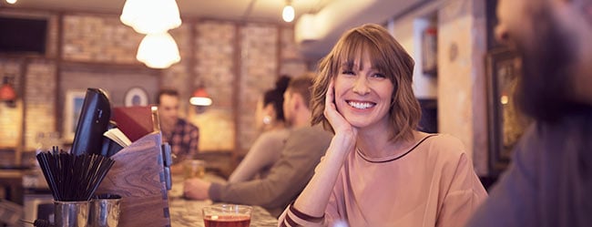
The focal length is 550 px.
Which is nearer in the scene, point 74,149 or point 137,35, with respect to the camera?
point 74,149

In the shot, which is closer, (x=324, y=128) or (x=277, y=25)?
(x=324, y=128)

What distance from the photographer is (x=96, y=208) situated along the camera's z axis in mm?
1398

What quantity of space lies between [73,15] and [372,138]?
6.80m

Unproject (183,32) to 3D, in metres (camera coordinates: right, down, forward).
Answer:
(-1.59, -1.14, 7.80)

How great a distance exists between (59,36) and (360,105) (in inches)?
267

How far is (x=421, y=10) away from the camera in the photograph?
18.2 ft

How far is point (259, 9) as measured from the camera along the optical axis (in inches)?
289

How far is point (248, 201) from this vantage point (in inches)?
101

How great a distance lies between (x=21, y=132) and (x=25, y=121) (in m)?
0.18

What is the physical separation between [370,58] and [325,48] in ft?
19.7

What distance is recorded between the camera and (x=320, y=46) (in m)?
7.34

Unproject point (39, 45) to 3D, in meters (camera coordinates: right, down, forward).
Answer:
(-3.39, -0.90, 7.31)

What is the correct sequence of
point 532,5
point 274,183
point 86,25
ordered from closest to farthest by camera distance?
point 532,5 < point 274,183 < point 86,25

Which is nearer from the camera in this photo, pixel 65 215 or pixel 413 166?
pixel 65 215

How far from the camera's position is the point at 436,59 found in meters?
5.54

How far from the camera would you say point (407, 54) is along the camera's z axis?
167 cm

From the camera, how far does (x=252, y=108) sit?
804 cm

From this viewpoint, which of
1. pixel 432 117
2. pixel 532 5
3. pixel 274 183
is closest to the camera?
pixel 532 5

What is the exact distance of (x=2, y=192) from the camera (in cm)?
624

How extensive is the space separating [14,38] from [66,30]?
655 millimetres

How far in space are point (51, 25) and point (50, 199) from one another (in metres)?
4.49

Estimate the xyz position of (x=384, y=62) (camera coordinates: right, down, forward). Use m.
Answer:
(0.26, -0.15, 1.61)
